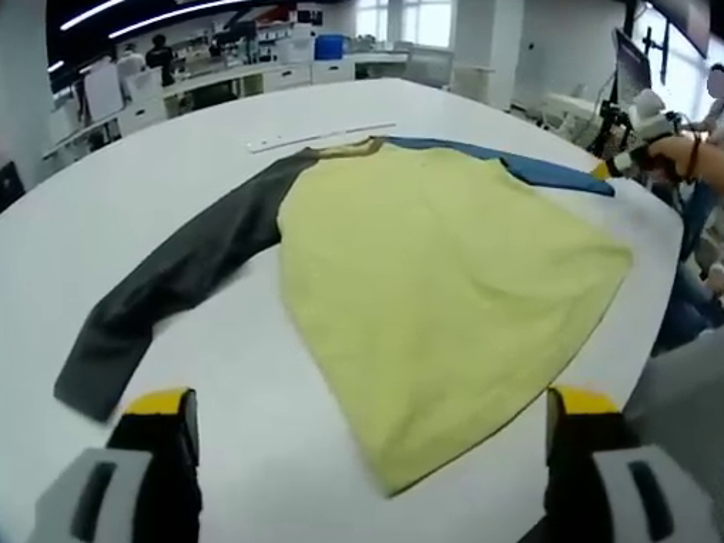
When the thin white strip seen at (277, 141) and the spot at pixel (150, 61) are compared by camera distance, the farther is the spot at pixel (150, 61).
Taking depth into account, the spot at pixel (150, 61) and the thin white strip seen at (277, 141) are 176.7 inches apart.
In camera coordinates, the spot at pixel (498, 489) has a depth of 5.1 inches.
